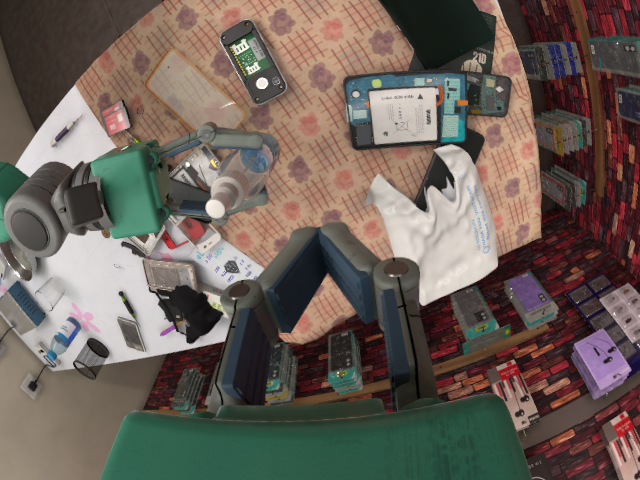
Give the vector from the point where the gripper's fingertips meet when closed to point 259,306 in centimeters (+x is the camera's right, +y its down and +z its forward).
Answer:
(-2.1, 1.5, -3.1)

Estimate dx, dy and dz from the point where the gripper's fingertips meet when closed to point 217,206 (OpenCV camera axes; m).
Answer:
(-0.064, -0.028, 0.047)

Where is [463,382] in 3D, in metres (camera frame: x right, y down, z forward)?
(0.461, 0.458, 0.807)

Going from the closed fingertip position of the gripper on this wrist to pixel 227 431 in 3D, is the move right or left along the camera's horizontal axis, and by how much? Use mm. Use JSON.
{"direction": "left", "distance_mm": 16}

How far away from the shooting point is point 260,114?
37.5 cm

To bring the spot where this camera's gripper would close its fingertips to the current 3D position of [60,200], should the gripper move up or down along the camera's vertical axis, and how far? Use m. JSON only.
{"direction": "up", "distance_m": 0.040}

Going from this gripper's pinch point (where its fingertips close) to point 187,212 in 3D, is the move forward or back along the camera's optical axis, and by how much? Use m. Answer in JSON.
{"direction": "forward", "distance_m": 0.111}

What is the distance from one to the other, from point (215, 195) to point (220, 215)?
0.044ft

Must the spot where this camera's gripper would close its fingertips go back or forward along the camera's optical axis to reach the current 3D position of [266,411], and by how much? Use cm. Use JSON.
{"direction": "back", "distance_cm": 7.9}

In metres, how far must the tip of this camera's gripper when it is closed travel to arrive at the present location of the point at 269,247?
0.366

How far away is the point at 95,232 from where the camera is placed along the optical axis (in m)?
0.479

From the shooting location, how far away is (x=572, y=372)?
0.618 m

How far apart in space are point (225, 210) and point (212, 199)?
0.011 meters

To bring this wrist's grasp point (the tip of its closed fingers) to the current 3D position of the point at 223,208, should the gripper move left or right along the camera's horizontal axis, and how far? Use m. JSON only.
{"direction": "left", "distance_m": 0.060}

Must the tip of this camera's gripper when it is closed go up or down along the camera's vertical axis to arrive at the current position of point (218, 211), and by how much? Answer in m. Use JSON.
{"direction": "up", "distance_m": 0.025}

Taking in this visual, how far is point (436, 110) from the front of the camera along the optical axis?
344mm

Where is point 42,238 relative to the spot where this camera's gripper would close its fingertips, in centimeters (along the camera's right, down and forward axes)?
(-24.8, -0.9, 5.7)

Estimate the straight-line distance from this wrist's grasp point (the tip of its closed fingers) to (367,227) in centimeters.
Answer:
34.1

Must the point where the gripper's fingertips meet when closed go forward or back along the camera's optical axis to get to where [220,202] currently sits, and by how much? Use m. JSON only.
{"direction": "forward", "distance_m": 0.046}

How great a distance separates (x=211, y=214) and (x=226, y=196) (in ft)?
0.049
